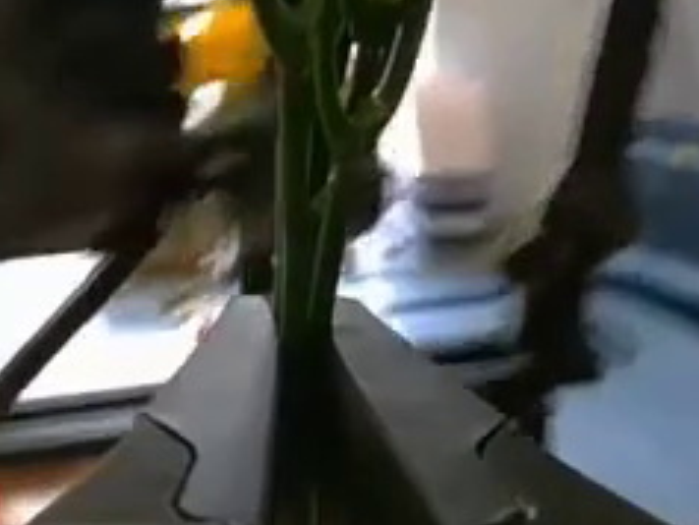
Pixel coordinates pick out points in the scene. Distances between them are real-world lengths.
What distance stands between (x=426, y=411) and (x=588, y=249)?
27.08 inches

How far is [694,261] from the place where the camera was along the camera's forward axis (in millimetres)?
3176

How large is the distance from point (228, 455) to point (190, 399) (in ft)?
0.037

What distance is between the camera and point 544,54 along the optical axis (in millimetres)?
3204

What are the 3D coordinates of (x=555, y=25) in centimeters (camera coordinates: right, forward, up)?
(65.7, 316.2, 77.4)

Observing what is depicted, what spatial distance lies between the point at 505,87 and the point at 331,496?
3274 millimetres

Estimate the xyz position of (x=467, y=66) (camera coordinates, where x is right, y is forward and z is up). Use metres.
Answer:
(0.387, 3.263, 0.665)

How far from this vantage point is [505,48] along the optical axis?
3220mm

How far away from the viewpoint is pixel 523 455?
0.073m

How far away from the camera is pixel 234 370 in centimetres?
8.5

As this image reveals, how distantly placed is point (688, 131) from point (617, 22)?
2616mm

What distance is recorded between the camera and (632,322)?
3.071 metres

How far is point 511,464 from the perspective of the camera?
7.1cm

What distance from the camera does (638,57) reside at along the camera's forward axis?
0.696 m

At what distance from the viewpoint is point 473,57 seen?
3.250 m

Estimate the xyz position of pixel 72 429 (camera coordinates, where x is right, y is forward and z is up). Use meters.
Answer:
(-0.203, 0.689, -0.122)
